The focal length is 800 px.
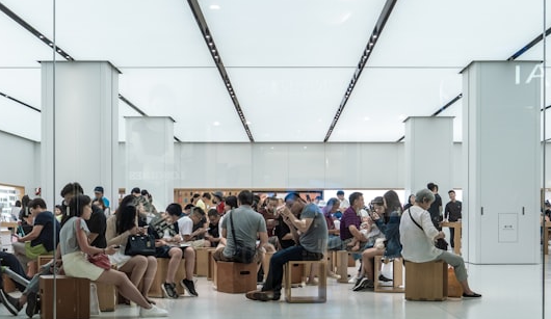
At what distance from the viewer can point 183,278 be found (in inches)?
373

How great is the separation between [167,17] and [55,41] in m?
1.48

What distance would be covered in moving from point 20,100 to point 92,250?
1416 millimetres

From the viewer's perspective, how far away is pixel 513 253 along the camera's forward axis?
658 cm

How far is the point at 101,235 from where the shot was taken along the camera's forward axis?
665cm

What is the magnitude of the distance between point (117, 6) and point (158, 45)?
487mm

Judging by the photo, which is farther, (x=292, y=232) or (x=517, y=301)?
(x=292, y=232)

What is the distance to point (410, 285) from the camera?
8989 mm

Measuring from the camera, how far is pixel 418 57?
25.6 feet

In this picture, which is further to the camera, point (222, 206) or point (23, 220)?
point (222, 206)

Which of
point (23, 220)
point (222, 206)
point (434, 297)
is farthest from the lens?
point (434, 297)

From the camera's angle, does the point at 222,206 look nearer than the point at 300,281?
Yes

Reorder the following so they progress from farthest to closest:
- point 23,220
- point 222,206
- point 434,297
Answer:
point 434,297 > point 222,206 > point 23,220

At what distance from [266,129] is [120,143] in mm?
1240

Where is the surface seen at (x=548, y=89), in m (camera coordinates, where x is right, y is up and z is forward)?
(2.16, 0.55, 6.23)

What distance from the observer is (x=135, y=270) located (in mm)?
8601

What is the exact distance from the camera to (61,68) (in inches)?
248

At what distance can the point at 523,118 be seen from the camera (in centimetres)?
643

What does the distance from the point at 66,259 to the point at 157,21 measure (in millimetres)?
2335

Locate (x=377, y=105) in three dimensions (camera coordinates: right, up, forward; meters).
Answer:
(0.89, 0.47, 6.85)

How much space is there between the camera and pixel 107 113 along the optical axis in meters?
6.49

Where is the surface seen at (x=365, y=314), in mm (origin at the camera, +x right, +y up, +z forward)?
(861, -1477, 7678)

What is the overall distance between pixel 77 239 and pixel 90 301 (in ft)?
3.57
